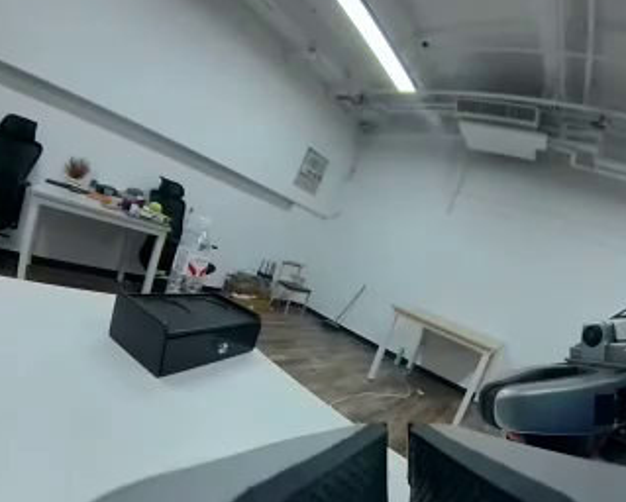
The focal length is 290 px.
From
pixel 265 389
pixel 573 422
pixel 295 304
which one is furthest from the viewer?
pixel 295 304

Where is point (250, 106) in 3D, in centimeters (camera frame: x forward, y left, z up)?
(309.4, 70.7, 151.9)

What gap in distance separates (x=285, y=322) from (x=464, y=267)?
2125mm

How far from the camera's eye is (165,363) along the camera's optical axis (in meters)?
0.404

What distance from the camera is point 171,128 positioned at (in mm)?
2674

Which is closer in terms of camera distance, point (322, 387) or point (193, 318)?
point (193, 318)

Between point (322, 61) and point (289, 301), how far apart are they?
9.272 ft

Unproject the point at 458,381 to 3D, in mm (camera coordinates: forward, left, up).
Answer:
(2685, -1496, -1404)

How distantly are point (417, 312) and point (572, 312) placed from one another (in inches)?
62.75

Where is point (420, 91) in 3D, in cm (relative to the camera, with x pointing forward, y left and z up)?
(259.4, -97.4, 159.7)

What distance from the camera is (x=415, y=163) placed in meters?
3.682

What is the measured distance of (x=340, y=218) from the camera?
4.230 meters

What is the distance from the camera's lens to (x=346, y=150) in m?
4.194

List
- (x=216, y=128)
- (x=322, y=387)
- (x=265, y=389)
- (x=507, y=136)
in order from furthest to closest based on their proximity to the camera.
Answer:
(x=216, y=128) → (x=507, y=136) → (x=322, y=387) → (x=265, y=389)

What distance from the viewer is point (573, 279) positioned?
7.041ft

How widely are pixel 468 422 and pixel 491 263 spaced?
168.1cm

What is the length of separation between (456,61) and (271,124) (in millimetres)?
2096

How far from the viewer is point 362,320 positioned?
11.886 feet

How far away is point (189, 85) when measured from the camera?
2.633 meters

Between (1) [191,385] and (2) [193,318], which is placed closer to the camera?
(1) [191,385]

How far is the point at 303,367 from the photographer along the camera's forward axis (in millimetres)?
2298

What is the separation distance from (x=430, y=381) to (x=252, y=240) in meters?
2.637

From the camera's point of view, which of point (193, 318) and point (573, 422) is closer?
point (573, 422)
